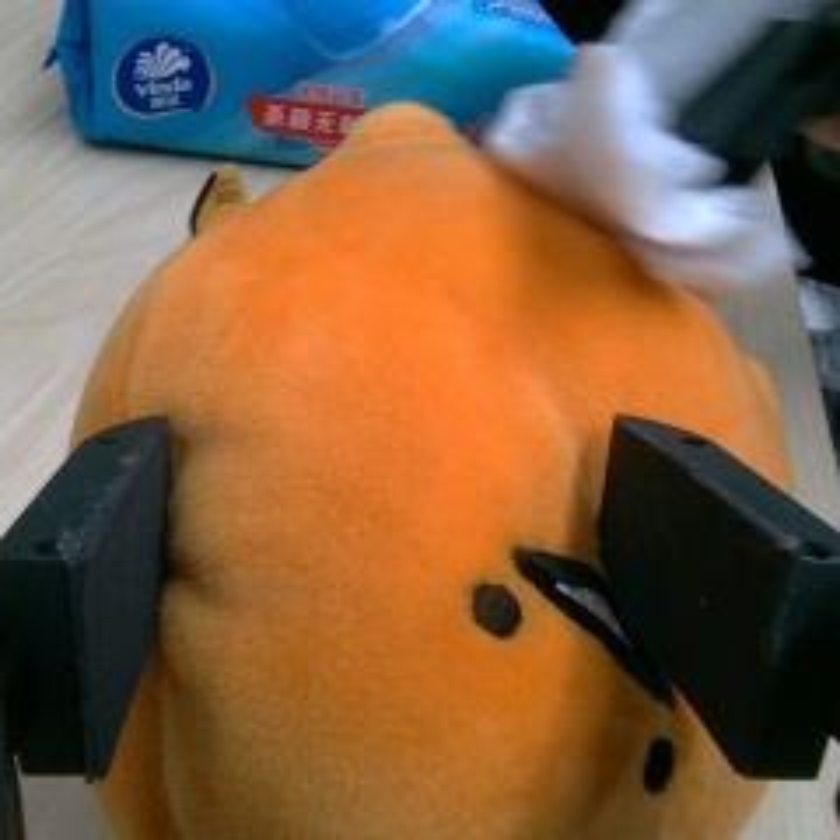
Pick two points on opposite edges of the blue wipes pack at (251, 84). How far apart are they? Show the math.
Actual size: about 17.0 cm
Endpoints: (68, 84), (519, 84)
Apparent size = 519 - 68 = 451 px
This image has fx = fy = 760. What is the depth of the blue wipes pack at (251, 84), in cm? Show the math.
Depth = focal length * actual size / apparent size = 760 * 17.0 / 451 = 28.6 cm
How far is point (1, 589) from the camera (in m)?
0.065
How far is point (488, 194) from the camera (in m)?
0.104
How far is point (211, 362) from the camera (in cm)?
9.4
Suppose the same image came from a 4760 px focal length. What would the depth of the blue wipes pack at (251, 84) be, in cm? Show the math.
Depth = focal length * actual size / apparent size = 4760 * 17.0 / 451 = 179.4 cm
